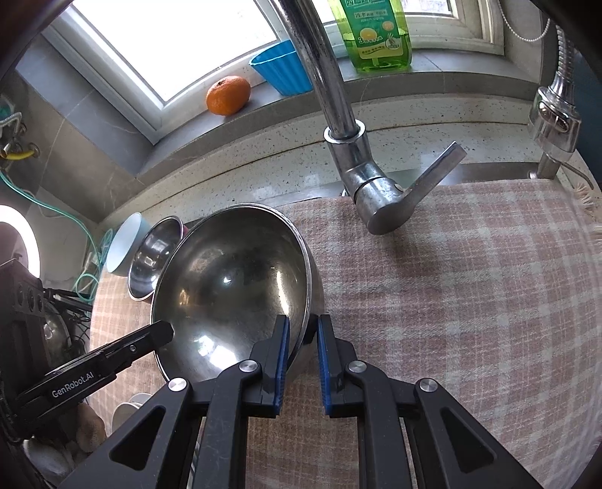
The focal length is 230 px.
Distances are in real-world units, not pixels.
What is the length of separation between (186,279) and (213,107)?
0.27m

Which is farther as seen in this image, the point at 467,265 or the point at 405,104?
the point at 405,104

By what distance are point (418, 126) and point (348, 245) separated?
0.764 ft

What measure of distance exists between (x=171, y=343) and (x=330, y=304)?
0.14 m

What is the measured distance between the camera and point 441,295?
0.526 ft

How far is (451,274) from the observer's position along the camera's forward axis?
16.2cm

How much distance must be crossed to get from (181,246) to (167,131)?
16.26 inches

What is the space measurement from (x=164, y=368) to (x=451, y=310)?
22.4 centimetres

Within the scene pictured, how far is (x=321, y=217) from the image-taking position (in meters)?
0.23

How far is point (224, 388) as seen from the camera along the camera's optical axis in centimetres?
6.4

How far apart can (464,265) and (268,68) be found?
307 mm

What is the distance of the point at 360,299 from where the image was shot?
0.608 ft

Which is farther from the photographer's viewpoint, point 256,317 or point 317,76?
point 256,317

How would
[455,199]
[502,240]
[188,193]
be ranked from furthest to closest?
[188,193]
[455,199]
[502,240]

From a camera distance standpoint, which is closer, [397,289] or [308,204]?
[397,289]

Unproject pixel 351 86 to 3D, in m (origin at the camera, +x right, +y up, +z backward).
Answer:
(0.066, 0.234, -0.243)

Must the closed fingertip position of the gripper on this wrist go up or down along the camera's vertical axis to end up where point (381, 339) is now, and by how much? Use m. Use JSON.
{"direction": "down", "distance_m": 0.024}

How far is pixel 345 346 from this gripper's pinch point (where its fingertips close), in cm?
4.0

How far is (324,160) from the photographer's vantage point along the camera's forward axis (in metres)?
0.31

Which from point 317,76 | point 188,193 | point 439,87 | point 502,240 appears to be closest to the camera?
point 317,76

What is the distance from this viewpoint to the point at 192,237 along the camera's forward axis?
0.601ft

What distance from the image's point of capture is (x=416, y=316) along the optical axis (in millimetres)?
163

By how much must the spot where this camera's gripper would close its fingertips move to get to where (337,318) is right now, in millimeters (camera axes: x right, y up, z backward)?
(27, -11, -56)

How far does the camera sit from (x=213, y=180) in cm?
39.1

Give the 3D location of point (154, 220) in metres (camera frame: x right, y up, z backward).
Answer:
(-0.326, 0.090, -0.435)

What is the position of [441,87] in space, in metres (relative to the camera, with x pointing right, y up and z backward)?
(0.193, 0.241, -0.210)

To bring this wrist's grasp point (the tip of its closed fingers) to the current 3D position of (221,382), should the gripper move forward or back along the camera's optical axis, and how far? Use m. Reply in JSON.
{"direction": "back", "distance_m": 0.062}
